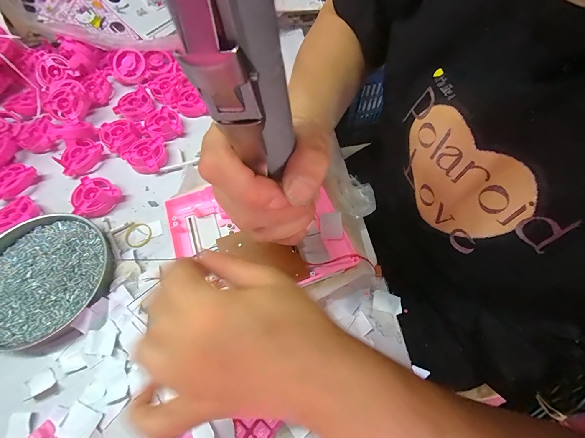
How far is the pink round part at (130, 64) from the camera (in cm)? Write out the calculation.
Opposite edges: (111, 66), (145, 66)
Actual span ≈ 5.3 cm
Span in the image = 145 - 111 = 34 px
Focal length ≈ 280 px
Depth = focal length × actual span / span in the image = 280 × 5.3 / 34 = 43.6 cm
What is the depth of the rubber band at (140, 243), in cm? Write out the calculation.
Opposite edges: (124, 235), (152, 235)
Actual span ≈ 3.2 cm
Span in the image = 152 - 124 = 28 px
Depth = focal length × actual span / span in the image = 280 × 3.2 / 28 = 32.0 cm
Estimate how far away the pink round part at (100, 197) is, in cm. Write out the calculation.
Opposite edges: (70, 197), (124, 197)
Actual span ≈ 6.5 cm
Span in the image = 124 - 70 = 54 px
Depth = focal length × actual span / span in the image = 280 × 6.5 / 54 = 33.7 cm
